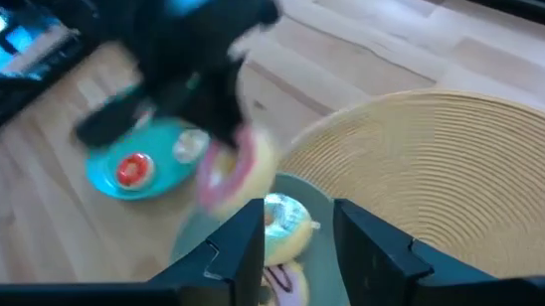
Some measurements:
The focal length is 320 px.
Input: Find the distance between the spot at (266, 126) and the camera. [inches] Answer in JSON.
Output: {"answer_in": 16.0}
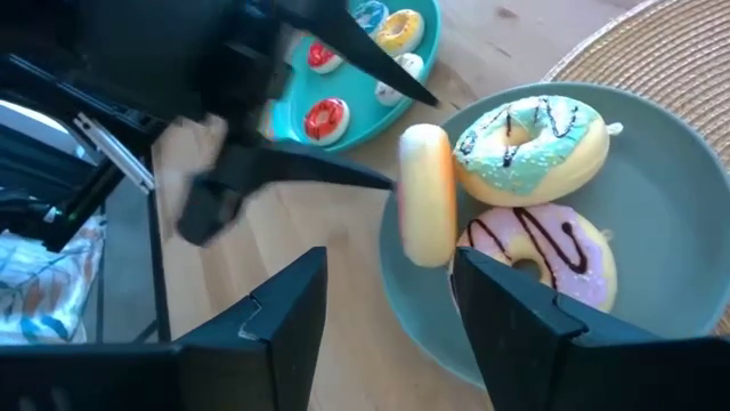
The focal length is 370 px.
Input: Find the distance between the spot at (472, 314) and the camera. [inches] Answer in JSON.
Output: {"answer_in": 3.7}
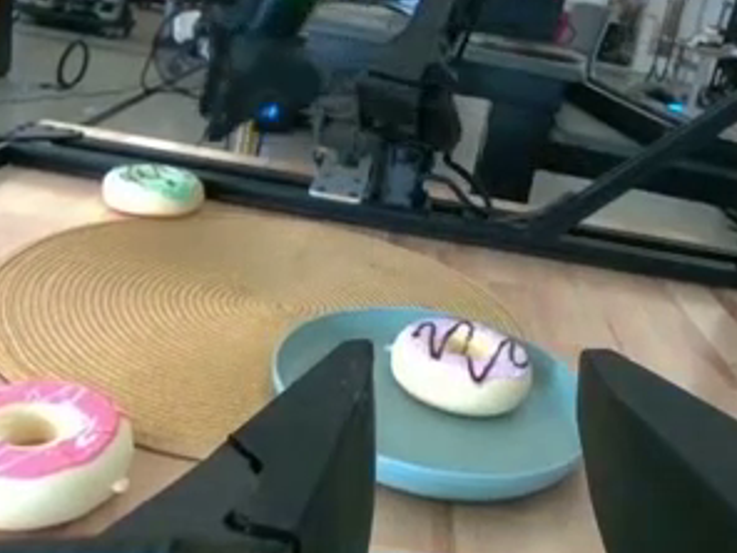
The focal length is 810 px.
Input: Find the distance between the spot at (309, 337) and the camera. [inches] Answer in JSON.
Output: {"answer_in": 19.4}
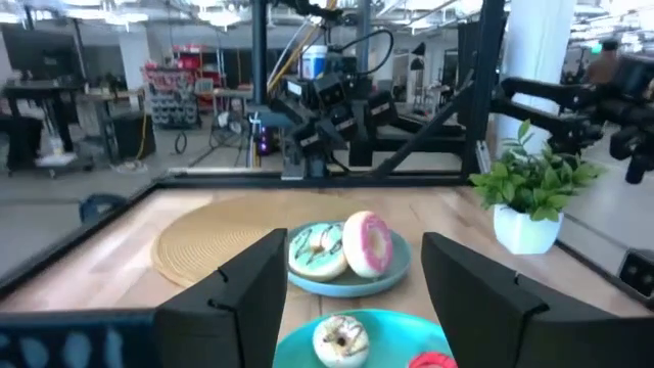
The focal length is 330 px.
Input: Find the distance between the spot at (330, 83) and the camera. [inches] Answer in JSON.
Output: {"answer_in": 22.3}
